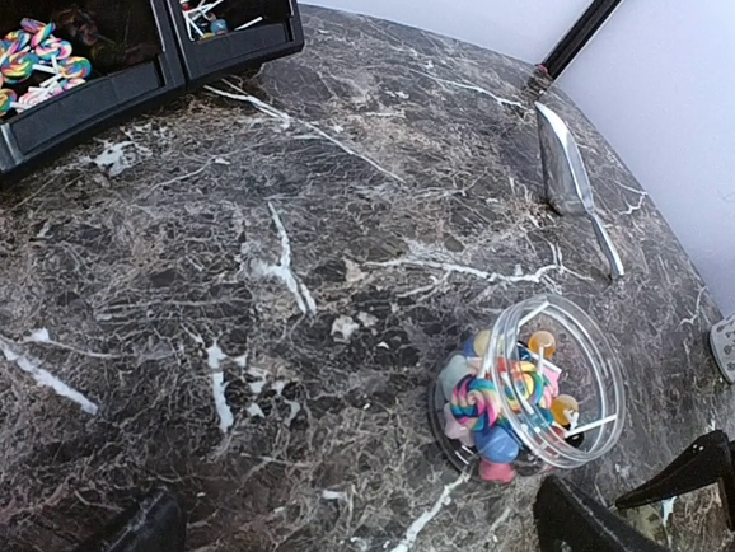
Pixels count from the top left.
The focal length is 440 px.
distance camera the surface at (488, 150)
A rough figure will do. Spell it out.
thirty-nine centimetres

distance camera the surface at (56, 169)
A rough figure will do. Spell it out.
nineteen centimetres

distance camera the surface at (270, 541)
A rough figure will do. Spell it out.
fifteen centimetres

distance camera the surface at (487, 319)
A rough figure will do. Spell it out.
twenty-seven centimetres

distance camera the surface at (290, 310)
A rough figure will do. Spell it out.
twenty-one centimetres

